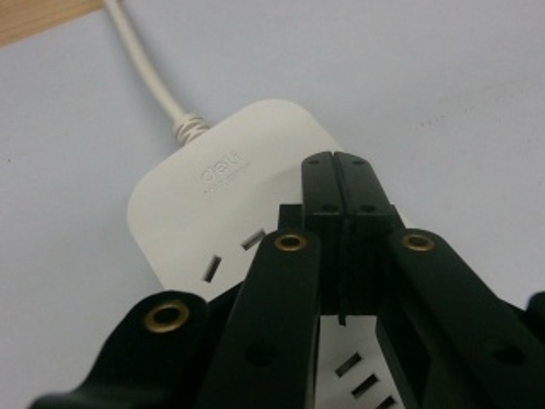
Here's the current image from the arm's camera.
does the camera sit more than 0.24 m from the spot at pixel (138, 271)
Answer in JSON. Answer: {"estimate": false}
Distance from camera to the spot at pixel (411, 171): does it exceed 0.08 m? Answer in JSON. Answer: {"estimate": true}
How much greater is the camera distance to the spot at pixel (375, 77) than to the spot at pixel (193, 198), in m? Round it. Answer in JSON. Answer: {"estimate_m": 0.04}
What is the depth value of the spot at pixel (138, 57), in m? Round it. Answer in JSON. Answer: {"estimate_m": 0.17}
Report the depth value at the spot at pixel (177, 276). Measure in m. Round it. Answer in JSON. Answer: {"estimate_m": 0.11}
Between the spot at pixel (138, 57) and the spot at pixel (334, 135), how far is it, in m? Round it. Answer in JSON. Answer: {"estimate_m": 0.09}
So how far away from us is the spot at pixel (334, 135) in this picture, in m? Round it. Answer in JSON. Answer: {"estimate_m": 0.15}
